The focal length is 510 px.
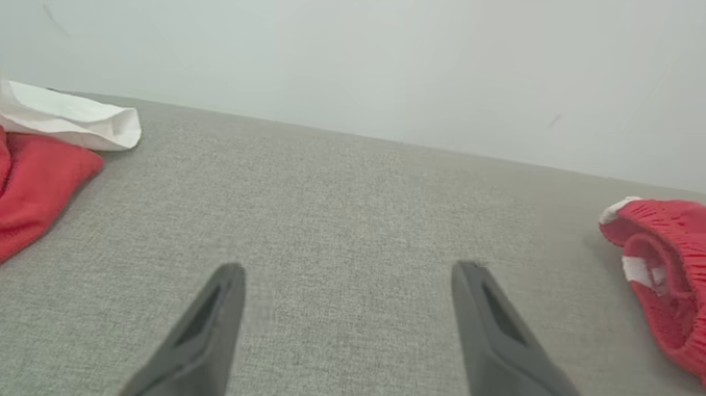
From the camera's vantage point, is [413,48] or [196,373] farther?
[413,48]

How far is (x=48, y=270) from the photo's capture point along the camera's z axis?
0.237m

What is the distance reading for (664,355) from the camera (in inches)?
9.64

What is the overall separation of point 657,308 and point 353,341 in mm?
160

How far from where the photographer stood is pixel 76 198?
294 mm

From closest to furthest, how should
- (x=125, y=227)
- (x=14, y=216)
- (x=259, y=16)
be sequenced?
(x=14, y=216) < (x=125, y=227) < (x=259, y=16)

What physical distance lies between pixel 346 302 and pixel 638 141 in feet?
1.804

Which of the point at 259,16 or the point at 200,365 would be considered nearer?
the point at 200,365

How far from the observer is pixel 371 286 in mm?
257

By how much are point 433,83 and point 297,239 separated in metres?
0.398

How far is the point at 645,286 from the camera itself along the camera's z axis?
10.59 inches

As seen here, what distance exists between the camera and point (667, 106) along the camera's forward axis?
62.3 centimetres

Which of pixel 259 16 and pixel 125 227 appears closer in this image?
pixel 125 227

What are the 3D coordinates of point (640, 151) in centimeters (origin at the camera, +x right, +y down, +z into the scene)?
(36.2, -5.8, 64.9)

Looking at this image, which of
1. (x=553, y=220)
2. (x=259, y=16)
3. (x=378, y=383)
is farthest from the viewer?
(x=259, y=16)

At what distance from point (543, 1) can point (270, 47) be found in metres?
0.309

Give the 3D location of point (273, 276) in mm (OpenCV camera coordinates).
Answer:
(-40, 41, 254)

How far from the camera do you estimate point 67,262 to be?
0.796ft

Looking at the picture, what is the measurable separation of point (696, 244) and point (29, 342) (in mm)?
312

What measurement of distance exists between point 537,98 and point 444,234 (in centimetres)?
38.3

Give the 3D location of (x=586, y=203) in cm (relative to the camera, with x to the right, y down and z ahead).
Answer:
(17.9, 0.5, 39.0)

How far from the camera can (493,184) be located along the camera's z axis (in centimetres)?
39.7

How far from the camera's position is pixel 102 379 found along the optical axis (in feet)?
0.622
